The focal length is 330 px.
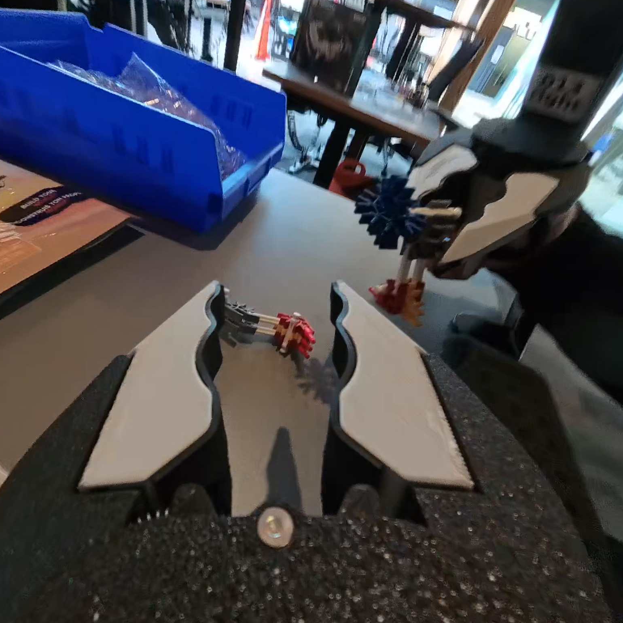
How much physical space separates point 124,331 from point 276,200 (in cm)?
27.9

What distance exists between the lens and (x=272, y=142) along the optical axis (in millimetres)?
438

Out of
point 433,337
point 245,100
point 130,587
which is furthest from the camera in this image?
point 245,100

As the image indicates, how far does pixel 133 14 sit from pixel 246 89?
9.220ft

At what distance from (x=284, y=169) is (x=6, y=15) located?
2.185 metres

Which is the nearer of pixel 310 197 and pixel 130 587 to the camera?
pixel 130 587

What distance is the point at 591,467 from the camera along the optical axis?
1.324 metres

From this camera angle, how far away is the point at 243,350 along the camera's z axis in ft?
0.799

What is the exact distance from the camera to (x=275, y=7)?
432.9 centimetres

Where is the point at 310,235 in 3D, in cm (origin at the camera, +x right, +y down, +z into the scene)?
(-0.3, -9.1, 39.6)

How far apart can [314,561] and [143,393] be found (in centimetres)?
5.3

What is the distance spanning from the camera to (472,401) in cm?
8.1

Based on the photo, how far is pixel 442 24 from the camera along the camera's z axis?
1989mm

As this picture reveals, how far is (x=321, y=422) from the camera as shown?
0.734ft

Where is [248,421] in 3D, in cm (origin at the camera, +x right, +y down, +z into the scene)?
(-4.1, 7.1, 20.5)

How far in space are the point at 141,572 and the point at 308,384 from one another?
7.89 inches

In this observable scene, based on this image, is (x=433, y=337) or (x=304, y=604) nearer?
(x=304, y=604)

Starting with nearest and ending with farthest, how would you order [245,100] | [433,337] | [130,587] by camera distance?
[130,587] < [433,337] < [245,100]

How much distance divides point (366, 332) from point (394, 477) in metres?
0.047

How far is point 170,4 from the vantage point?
7.489ft

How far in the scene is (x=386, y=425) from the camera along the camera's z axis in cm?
7.3

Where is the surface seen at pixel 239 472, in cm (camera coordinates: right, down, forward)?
(-4.2, 9.3, 18.3)
